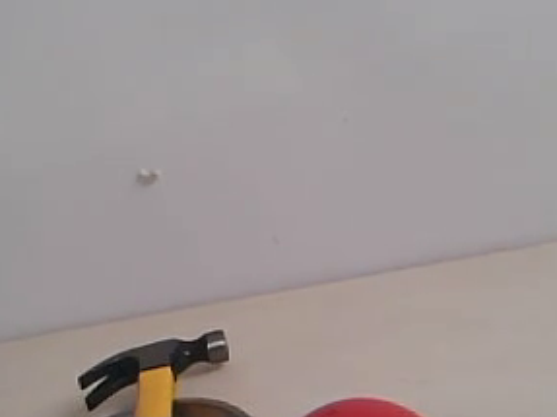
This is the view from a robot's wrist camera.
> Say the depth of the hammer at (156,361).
About 66.2cm.
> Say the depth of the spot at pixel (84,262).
About 82.4cm.
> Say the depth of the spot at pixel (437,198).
About 69.2cm.
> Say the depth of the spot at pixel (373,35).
About 65.0cm.
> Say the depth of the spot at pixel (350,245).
About 73.2cm.
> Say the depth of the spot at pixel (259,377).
About 65.4cm.
